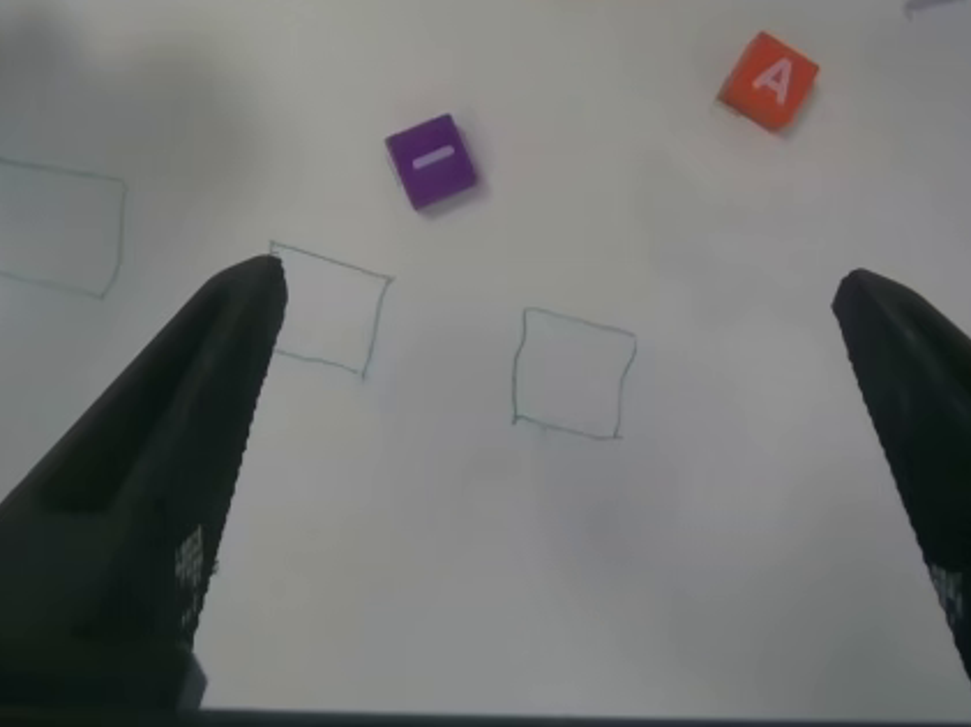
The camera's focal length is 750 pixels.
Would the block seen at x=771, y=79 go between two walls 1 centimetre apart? no
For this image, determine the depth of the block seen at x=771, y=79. 31.3 centimetres
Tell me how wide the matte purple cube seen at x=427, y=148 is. 2.8 centimetres
